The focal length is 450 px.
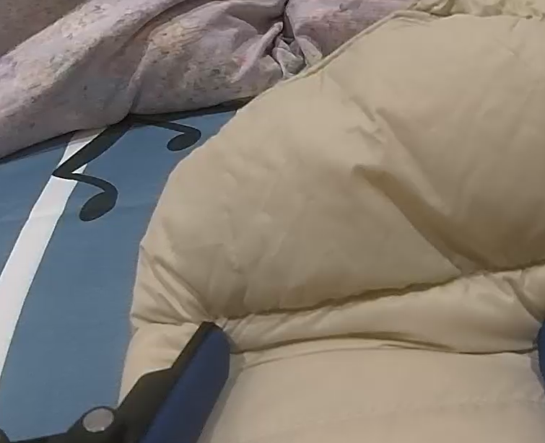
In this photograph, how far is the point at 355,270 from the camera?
10.0 cm

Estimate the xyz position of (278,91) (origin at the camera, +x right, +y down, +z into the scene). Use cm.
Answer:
(0.1, -3.5, 11.6)

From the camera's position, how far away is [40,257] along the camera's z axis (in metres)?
0.224

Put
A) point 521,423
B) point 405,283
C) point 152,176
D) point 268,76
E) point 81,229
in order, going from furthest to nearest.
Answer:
point 268,76 → point 152,176 → point 81,229 → point 405,283 → point 521,423

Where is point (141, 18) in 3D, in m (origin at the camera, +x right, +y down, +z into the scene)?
(-0.091, -0.127, 0.257)

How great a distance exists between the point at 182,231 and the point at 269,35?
21.5cm

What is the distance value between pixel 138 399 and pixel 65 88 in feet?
0.843

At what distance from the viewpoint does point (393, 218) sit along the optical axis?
3.75 inches

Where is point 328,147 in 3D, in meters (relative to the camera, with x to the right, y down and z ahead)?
(0.012, -0.016, 0.097)

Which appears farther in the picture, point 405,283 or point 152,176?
point 152,176

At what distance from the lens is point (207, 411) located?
0.325 ft

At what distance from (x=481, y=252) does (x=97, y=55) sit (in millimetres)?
266

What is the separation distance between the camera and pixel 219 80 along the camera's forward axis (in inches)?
11.01

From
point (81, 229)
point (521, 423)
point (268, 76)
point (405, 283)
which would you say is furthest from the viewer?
point (268, 76)

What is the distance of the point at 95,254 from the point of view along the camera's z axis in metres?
0.219

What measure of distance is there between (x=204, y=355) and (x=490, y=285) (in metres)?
0.071

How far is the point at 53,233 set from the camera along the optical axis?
0.780 feet

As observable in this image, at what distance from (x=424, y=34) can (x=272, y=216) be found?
5.8 cm

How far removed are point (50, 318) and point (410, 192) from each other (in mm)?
180

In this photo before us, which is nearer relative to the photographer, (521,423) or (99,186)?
(521,423)

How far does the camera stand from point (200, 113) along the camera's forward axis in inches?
11.87

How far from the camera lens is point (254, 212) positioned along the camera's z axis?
106mm

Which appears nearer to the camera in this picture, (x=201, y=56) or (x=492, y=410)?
(x=492, y=410)
